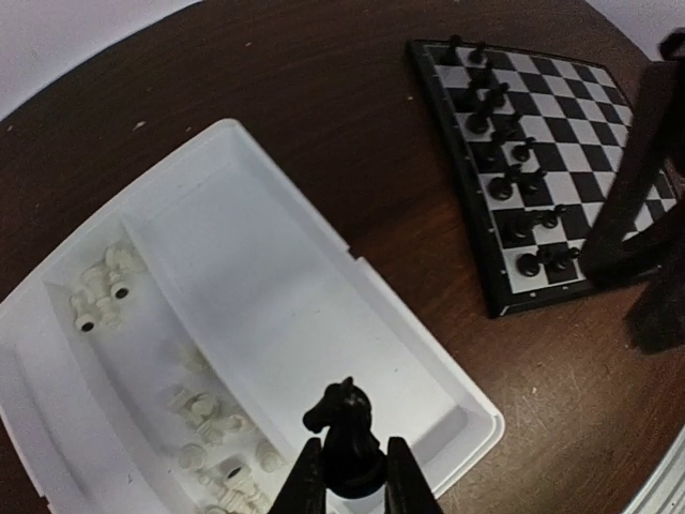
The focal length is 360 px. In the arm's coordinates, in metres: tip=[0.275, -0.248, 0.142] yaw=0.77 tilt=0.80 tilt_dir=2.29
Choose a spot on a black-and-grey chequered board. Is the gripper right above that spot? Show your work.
Black-and-grey chequered board: pixel (572, 104)
Spot straight below the gripper: (355, 454)
Error right in the image ≈ 0.233 m
Error up in the image ≈ 0.286 m
Image right, in the arm's axes = (cos(yaw), sin(yaw)) = (cos(0.77), sin(0.77)) = (0.718, 0.696)
Image up, in the arm's axes = (-sin(yaw), cos(yaw)) = (-0.696, 0.718)
Move = error right × image right + error up × image up = 0.233 × (0.718, 0.696) + 0.286 × (-0.696, 0.718) = (-0.032, 0.368) m
New position = tip + move = (0.275, -0.248) + (-0.032, 0.368) = (0.243, 0.120) m
Length of the move = √((-0.032)² + 0.368²) = 0.369 m
Lined up (within 0.02 m)? 0.369 ≥ 0.02, so no
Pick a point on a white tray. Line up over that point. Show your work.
White tray: pixel (253, 281)
Spot straight below the gripper: (355, 454)
Error right in the image ≈ -0.062 m
Error up in the image ≈ 0.092 m
Image right, in the arm's axes = (cos(yaw), sin(yaw)) = (cos(0.77), sin(0.77)) = (0.718, 0.696)
Image up, in the arm's axes = (-sin(yaw), cos(yaw)) = (-0.696, 0.718)
Move = error right × image right + error up × image up = -0.062 × (0.718, 0.696) + 0.092 × (-0.696, 0.718) = (-0.109, 0.023) m
New position = tip + move = (0.275, -0.248) + (-0.109, 0.023) = (0.166, -0.225) m
Length of the move = √((-0.109)² + 0.023²) = 0.111 m
Lined up already (within 0.02 m)? 0.111 ≥ 0.02, so no
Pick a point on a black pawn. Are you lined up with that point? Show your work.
Black pawn: pixel (521, 150)
Spot straight below the gripper: (355, 454)
Error right in the image ≈ 0.144 m
Error up in the image ≈ 0.204 m
Image right, in the arm's axes = (cos(yaw), sin(yaw)) = (cos(0.77), sin(0.77)) = (0.718, 0.696)
Image up, in the arm's axes = (-sin(yaw), cos(yaw)) = (-0.696, 0.718)
Move = error right × image right + error up × image up = 0.144 × (0.718, 0.696) + 0.204 × (-0.696, 0.718) = (-0.039, 0.247) m
New position = tip + move = (0.275, -0.248) + (-0.039, 0.247) = (0.236, -0.001) m
Length of the move = √((-0.039)² + 0.247²) = 0.250 m
Lined up (within 0.02 m)? 0.250 ≥ 0.02, so no
